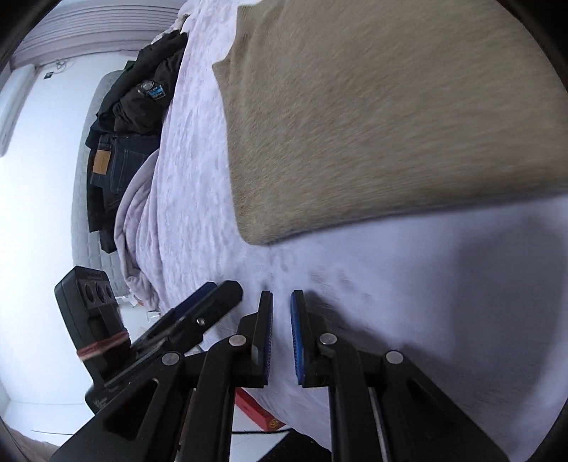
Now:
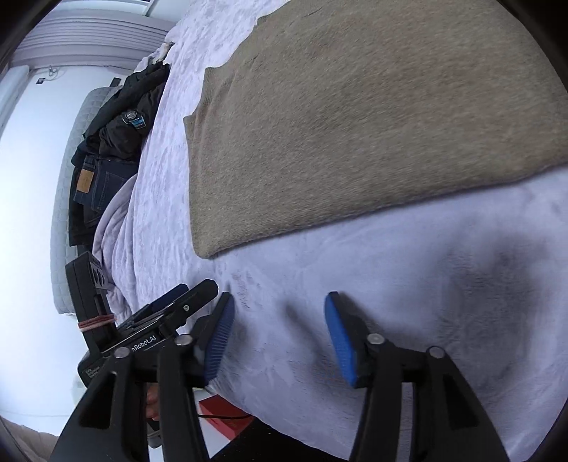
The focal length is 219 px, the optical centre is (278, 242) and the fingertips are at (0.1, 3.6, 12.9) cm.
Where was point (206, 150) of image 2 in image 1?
[255, 85]
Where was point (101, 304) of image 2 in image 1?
[101, 325]
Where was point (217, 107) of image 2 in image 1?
[266, 36]
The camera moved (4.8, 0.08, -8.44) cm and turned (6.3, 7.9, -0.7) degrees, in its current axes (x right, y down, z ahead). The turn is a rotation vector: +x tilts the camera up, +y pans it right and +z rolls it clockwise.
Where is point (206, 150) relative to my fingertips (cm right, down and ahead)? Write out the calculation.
In image 1: (255, 85)
Lens distortion: too large to triangulate
Depth by eye ≈ 24.7 cm
Right of the camera ≈ -9.0 cm
Down from the camera ≈ -11.6 cm
From the fingertips = (right, down, depth) − fingertips = (-9.0, -11.6, 24.7) − (0.1, 3.6, 12.9) = (-9.1, -15.2, 11.8) cm
Between the fingers? no
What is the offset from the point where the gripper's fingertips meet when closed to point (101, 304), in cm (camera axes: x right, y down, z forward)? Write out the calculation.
In image 1: (101, 325)
Lens distortion: noticeable, but triangulation still works here
Without the rotation = (101, 325) rotated by (-6.3, -7.9, 0.7) degrees = (31, 365)
Shift in x = 31 − 101 = -70 px
Pixels from centre = 31 − 278 = -247 px
Depth = (focal length × move right − pixels from centre × move ahead) ÷ shift = (219 × 4.8 − (-247) × (-8.44)) ÷ (-70) = (1051.2 − 2084.68) ÷ (-70) = -1033.48 ÷ (-70) = 14.8 cm
Right of the camera ≈ -16.5 cm
Down from the camera ≈ 5.7 cm
From the fingertips = (right, down, depth) − fingertips = (-16.5, 5.7, 14.8) − (0.1, 3.6, 12.9) = (-16.6, 2.1, 1.9) cm
Between the fingers? no
